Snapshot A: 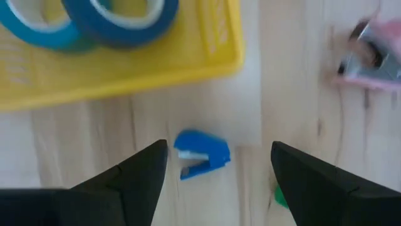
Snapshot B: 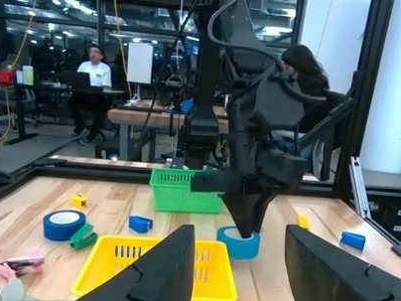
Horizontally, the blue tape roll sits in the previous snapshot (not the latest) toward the left.
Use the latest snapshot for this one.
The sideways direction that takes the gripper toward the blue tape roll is left.
